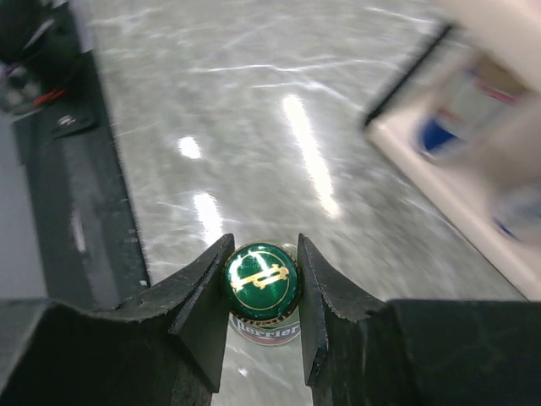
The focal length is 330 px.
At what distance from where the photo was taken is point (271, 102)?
0.42 metres

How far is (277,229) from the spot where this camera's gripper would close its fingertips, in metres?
0.23

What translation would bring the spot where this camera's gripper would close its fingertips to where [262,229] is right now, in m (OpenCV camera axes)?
(-0.011, 0.014, 0.235)

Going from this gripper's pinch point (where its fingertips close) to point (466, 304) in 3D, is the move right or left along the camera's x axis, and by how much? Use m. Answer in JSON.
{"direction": "right", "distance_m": 0.025}

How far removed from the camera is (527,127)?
355mm

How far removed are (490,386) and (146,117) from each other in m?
0.46

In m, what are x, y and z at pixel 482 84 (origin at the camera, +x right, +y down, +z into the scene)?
(0.146, -0.083, 0.234)

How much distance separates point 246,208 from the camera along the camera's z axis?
0.39 metres

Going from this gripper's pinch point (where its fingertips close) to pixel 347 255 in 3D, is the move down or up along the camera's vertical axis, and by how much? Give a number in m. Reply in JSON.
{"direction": "down", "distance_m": 0.042}

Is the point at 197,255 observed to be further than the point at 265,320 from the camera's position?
Yes

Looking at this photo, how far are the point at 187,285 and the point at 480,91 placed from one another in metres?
0.25

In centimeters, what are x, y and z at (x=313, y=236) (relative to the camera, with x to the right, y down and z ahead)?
(4.1, 4.0, 37.7)

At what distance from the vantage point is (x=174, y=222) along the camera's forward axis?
397 millimetres

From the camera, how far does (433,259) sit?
1.180 feet

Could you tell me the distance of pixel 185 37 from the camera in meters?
0.45

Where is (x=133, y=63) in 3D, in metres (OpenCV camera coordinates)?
(-0.195, -0.188, 0.450)

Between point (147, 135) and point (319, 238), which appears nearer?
point (319, 238)

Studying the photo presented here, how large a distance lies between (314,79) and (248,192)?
0.17 metres

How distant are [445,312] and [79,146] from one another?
0.48m

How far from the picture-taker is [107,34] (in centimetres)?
46.4

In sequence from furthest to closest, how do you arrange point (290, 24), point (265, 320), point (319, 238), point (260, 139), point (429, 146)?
point (290, 24) → point (260, 139) → point (319, 238) → point (429, 146) → point (265, 320)

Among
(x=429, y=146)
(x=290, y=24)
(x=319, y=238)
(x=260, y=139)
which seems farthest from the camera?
(x=290, y=24)

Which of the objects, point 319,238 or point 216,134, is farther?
point 216,134

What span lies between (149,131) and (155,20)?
0.547 feet

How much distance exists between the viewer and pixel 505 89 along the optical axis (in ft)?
0.74

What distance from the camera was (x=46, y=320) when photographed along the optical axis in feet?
0.11

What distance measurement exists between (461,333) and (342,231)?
349 mm
